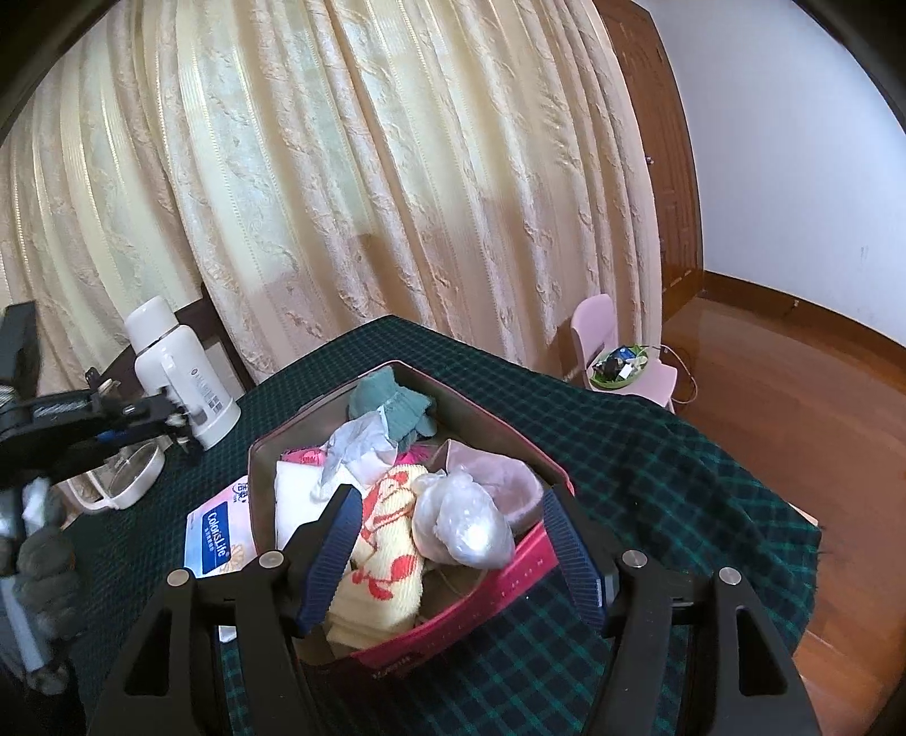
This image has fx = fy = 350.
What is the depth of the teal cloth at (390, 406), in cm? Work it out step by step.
Actual size ≈ 8.1 cm
Opposite edges: (358, 384), (433, 435)
Apparent size = sqrt((433 - 358)^2 + (435 - 384)^2) = 91 px
Depth = focal length * actual size / apparent size = 350 * 8.1 / 91 = 31.2 cm
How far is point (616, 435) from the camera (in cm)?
25.0
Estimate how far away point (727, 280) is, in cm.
169.5
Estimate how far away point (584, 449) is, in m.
0.259
